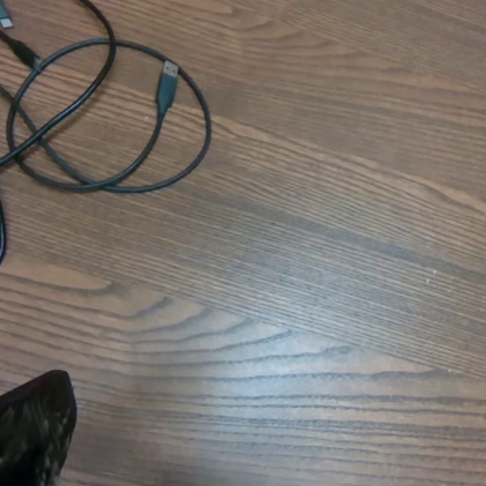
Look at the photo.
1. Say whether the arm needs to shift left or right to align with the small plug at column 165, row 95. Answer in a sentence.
To line up with the small plug at column 165, row 95, the gripper must shift left.
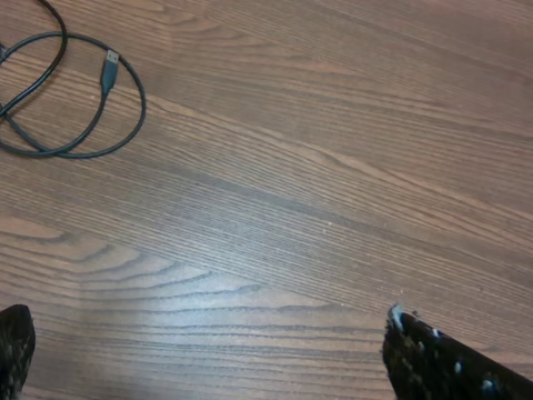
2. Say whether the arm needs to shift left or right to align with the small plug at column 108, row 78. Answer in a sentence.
To line up with the small plug at column 108, row 78, the gripper must shift left.
